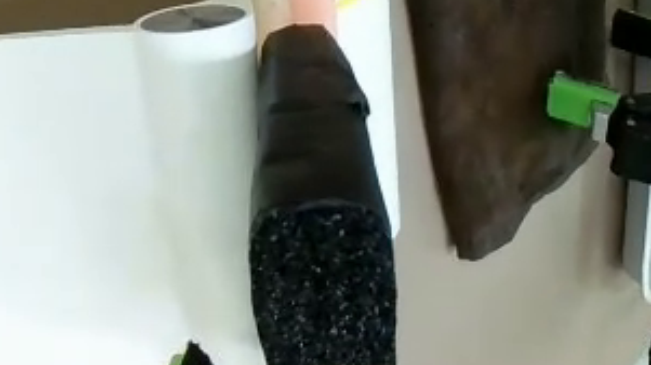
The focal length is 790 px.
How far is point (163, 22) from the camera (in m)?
0.16
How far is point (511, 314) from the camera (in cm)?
45.9
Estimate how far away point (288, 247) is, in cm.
10.4
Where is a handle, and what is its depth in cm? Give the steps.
Pixel: (327, 329)
Endpoints: (249, 238), (389, 224)
Apparent span = sqrt((389 - 249)^2 + (238 - 224)^2) = 141 px
Real span ≈ 1.9 cm
Depth = focal length * real span / apparent span = 790 * 1.9 / 141 = 10.6 cm
